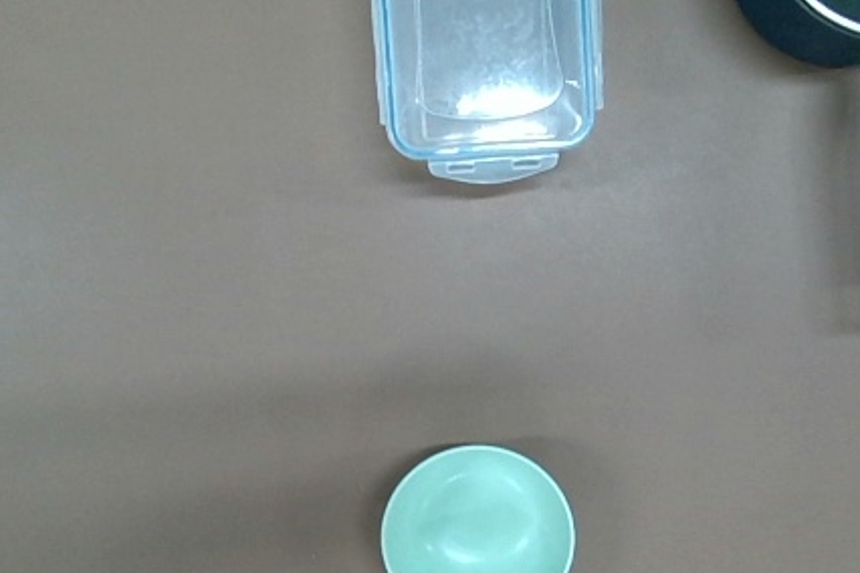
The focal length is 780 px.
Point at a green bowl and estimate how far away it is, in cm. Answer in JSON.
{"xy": [479, 529], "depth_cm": 59.0}
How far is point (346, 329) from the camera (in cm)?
57.9
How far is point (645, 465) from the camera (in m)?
0.590
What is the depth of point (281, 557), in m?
0.604
